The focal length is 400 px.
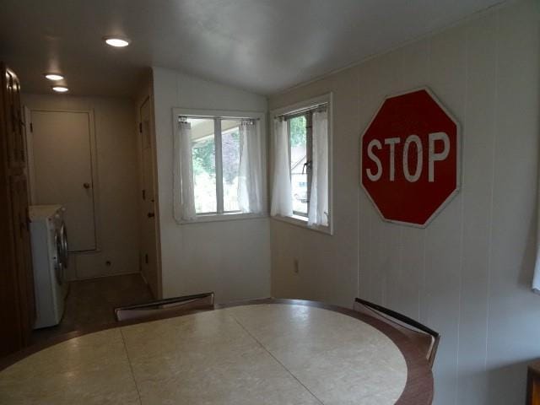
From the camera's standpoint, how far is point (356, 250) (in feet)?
9.28

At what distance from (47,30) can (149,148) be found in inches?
63.7

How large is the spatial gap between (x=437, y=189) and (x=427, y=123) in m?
0.36

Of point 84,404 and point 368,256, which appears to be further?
point 368,256

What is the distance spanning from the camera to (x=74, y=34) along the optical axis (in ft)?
8.63

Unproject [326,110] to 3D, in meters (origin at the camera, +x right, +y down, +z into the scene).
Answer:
(0.43, -0.72, 3.12)

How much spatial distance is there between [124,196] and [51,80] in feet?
5.48

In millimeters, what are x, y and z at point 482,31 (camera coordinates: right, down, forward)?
(968, -780, 1836)

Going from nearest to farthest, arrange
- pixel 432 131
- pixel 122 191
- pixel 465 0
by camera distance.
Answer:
1. pixel 465 0
2. pixel 432 131
3. pixel 122 191

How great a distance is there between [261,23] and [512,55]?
1.27m

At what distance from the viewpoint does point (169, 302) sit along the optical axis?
6.31ft

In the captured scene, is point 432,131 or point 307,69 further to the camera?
point 307,69

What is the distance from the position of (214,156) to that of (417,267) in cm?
232

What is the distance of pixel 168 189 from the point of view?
370 cm

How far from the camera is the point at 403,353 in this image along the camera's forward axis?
1.39 m

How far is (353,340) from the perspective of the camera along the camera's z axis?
150 cm

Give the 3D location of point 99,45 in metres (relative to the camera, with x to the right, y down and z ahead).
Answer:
(-1.23, -1.12, 2.88)

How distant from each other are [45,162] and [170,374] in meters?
4.36

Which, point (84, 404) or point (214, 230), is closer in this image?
point (84, 404)

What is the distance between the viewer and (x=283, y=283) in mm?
3980

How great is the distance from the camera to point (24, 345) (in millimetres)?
2742

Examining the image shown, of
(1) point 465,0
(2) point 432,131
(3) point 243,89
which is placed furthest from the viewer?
(3) point 243,89

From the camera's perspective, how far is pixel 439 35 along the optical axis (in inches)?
80.8
